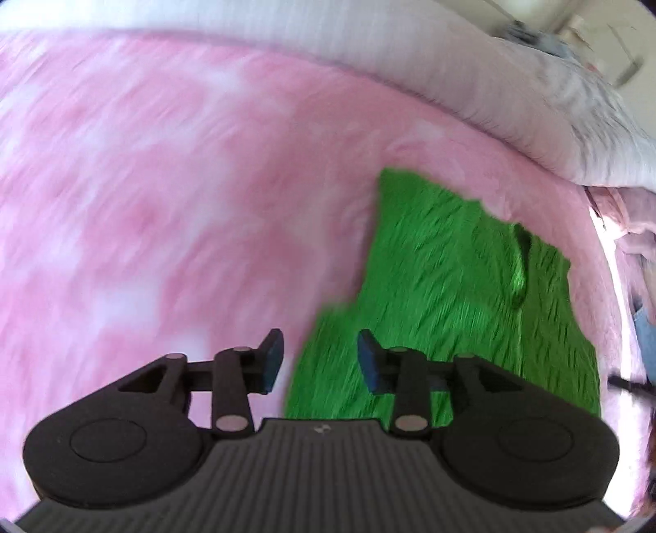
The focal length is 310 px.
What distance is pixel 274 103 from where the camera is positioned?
0.281m

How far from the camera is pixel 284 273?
205mm

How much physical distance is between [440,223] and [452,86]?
278mm

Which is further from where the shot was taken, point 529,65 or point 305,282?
point 529,65

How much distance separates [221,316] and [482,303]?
0.209 m

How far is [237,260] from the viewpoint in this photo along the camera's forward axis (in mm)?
198

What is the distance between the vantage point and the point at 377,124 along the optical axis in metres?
0.320

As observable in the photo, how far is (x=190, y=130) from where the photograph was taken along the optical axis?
9.22 inches

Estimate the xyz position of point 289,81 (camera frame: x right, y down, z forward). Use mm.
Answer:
(-37, -208, 306)

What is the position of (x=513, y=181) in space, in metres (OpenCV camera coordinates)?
(0.296, -0.125, 0.390)

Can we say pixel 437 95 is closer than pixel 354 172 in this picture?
No

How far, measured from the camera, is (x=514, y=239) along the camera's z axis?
302 mm

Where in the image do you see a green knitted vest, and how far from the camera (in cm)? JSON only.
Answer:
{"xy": [458, 287], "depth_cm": 23.3}

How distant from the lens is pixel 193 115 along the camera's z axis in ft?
0.797

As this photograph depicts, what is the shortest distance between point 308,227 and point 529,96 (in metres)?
0.507

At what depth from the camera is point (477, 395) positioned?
0.221 ft

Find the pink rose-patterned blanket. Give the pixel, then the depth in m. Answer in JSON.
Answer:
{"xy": [164, 205], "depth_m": 0.197}

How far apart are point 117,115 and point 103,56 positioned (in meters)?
0.152

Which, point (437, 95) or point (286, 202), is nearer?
point (286, 202)
